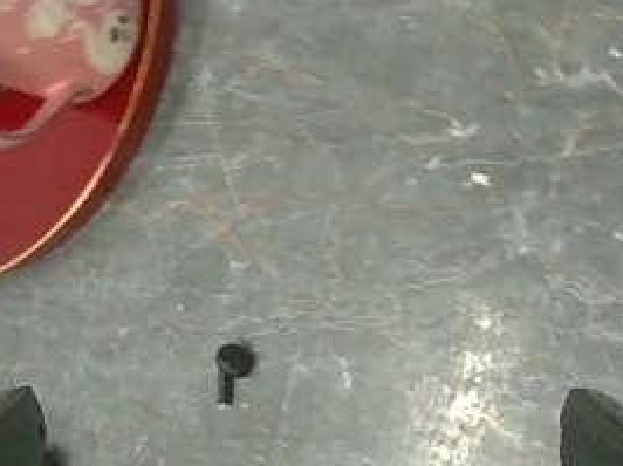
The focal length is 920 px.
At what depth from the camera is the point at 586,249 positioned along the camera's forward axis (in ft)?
1.217

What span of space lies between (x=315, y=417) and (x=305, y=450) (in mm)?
16

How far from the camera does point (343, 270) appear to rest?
1.394ft

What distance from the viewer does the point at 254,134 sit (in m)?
0.460

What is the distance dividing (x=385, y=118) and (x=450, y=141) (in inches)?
1.38

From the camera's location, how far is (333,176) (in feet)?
1.424

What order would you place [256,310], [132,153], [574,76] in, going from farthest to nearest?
[132,153]
[256,310]
[574,76]

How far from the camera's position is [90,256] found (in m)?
0.504

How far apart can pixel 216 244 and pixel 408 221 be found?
0.105 m

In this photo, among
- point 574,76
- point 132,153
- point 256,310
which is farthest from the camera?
point 132,153

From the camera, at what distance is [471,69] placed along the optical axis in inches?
16.00

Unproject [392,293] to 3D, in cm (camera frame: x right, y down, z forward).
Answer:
(3.6, 2.8, 41.1)

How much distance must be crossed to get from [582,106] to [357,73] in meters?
0.108

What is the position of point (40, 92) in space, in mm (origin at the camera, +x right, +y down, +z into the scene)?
(-140, -72, 478)

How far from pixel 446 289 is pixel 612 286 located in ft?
0.231

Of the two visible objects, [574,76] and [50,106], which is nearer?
[574,76]

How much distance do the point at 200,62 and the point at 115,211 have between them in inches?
3.65

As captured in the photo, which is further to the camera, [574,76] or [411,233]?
[411,233]

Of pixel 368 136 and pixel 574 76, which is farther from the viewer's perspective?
pixel 368 136

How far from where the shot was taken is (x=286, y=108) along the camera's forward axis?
0.453 metres

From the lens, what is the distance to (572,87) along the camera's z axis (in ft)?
1.257

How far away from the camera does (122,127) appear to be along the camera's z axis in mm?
469

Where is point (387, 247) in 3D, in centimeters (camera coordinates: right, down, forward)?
(3.4, 0.7, 41.6)
